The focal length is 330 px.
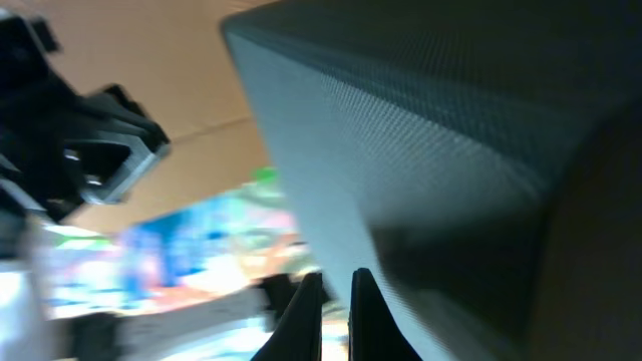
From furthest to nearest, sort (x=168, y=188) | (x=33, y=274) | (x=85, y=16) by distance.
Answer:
(x=168, y=188) → (x=85, y=16) → (x=33, y=274)

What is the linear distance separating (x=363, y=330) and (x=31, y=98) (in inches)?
9.63

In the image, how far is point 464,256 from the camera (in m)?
0.076

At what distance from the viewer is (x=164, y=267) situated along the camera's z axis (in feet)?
3.875

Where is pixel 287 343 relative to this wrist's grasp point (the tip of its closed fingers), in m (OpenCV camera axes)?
(-0.005, -0.005, -0.036)

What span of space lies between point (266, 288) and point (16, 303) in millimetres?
292

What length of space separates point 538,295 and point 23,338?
0.465 m

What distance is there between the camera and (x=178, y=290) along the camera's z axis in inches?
48.41

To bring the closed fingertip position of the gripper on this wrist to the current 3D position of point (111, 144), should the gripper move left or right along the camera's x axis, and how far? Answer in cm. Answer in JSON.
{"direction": "left", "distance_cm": 13.1}

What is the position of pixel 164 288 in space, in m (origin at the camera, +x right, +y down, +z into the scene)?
(-0.579, 0.412, 1.217)

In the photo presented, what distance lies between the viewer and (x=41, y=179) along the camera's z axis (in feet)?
0.698

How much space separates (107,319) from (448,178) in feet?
1.749

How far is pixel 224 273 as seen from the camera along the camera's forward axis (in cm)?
121.7

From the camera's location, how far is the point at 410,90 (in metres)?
0.073

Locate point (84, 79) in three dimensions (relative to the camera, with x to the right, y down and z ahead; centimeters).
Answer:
(-59.2, -25.2, 81.9)

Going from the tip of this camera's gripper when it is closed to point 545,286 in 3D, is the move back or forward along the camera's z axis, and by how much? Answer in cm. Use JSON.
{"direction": "back", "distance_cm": 3.4}

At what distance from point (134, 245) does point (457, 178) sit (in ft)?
4.165

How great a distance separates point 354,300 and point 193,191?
1016 millimetres

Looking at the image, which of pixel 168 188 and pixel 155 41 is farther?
pixel 168 188

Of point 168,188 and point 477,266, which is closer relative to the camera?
point 477,266

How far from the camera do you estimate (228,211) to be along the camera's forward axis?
110.8cm

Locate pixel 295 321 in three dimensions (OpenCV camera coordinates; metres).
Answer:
(-0.005, 0.029, 0.066)

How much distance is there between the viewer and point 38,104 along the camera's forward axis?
0.201 meters

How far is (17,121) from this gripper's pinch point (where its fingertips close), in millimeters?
221

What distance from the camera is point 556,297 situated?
63 millimetres

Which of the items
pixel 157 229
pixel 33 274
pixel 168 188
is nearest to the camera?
pixel 33 274

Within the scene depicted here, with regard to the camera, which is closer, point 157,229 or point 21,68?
point 21,68
